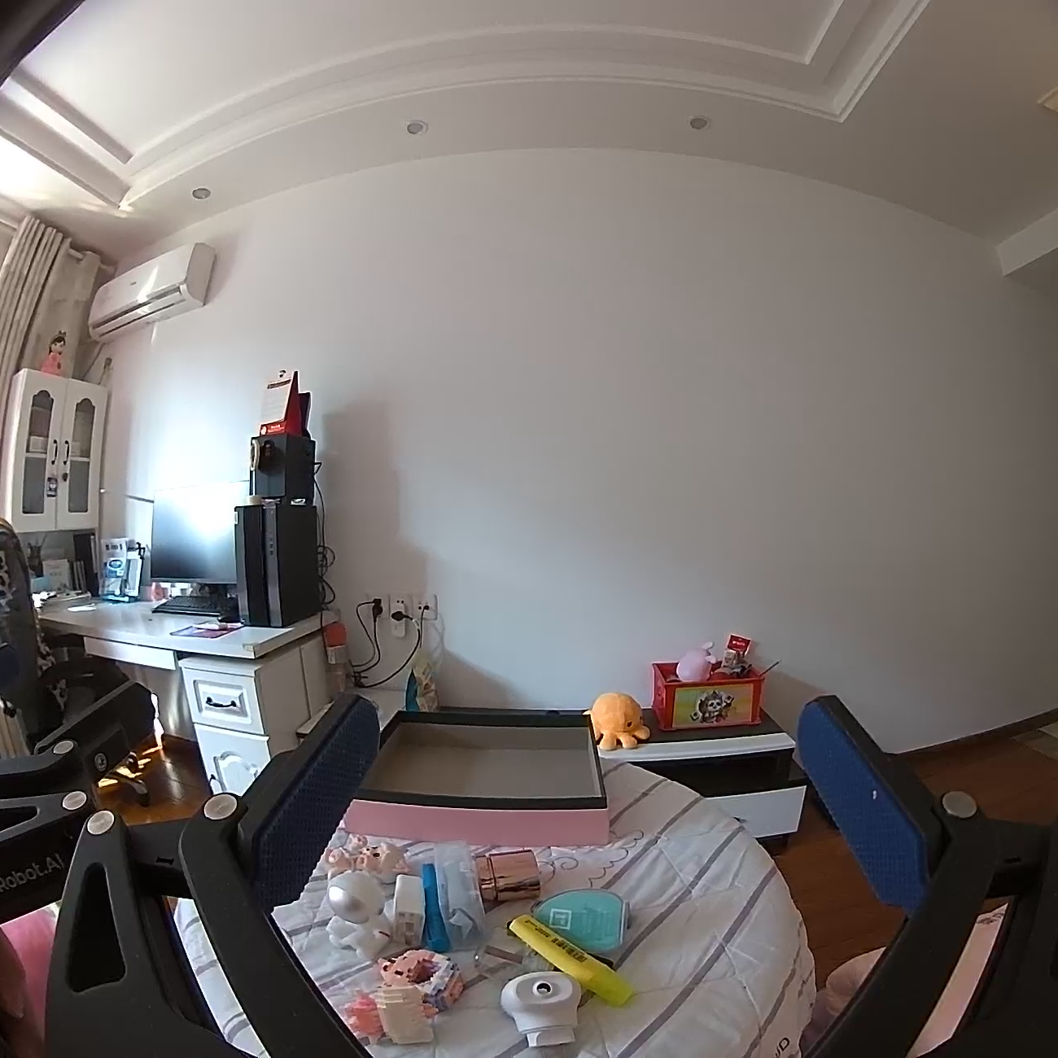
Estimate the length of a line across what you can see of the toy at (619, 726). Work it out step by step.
Real size ≈ 17.3 cm
Edge pixels: (606, 693), (628, 748)
Apparent size = √((628 - 606)² + (748 - 693)²) = 59 px
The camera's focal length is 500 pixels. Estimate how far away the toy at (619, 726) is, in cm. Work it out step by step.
Depth = focal length × real size / apparent size = 500 × 17.3 / 59 = 146.6 cm
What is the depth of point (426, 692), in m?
1.49
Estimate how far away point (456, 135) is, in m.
1.42
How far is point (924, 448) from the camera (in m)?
1.69
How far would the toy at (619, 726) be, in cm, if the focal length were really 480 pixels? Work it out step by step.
Depth = focal length × real size / apparent size = 480 × 17.3 / 59 = 140.7 cm
